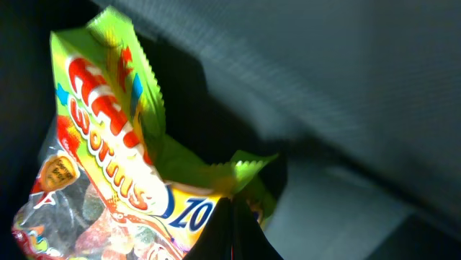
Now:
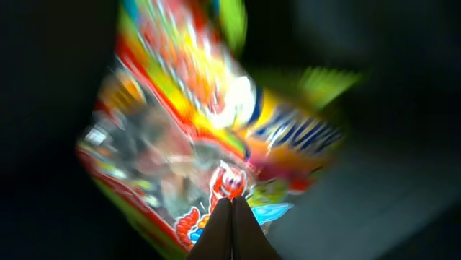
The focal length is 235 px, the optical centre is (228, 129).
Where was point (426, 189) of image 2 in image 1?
[356, 236]
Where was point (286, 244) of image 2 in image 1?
out of view
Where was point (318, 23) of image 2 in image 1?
[238, 79]
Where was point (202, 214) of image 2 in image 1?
out of view
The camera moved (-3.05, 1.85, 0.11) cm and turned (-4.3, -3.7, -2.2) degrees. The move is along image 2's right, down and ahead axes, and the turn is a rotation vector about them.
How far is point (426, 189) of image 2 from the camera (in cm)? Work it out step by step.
Match in image 1: (356, 236)
Lens distortion: small
With the camera's turn undone = (356, 236) rotated by (4.3, 3.7, 2.2) degrees = (368, 224)
Shift in x = 368 - 426 = -58 px
Pixels from centre = 368 - 228 = 140 px
Depth = (focal length × move right - pixels from centre × move ahead) / shift = (235 × (-3.05) - 140 × 0.11) / (-58) = (-716.75 - 15.4) / (-58) = -732.15 / (-58) = 12.6 cm
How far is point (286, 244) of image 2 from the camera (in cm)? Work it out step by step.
Match in image 1: out of view, so can't triangulate
Depth ≈ 15.1 cm
